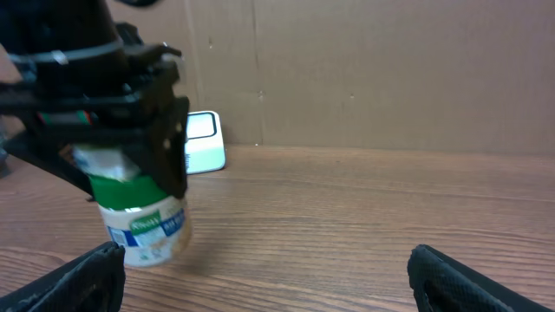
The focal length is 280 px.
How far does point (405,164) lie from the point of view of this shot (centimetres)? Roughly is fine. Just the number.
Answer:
54
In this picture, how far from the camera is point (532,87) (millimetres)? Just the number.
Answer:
502
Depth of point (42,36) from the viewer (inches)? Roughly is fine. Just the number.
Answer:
5
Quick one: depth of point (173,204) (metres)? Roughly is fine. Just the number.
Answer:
0.23
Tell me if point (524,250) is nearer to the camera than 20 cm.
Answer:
no
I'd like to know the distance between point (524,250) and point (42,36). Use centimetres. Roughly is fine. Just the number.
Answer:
49
